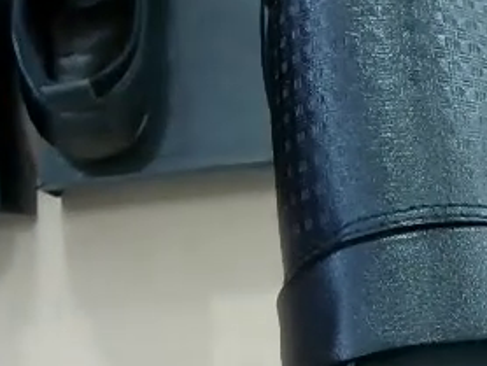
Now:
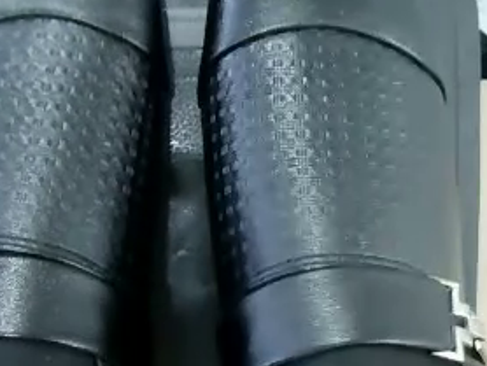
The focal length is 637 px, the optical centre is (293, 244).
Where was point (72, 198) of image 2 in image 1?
out of view
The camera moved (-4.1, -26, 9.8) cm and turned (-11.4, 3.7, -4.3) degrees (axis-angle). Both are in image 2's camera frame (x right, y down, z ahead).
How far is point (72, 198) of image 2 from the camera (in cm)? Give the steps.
In image 1: out of view, so can't triangulate
Estimated depth ≈ 16.0 cm
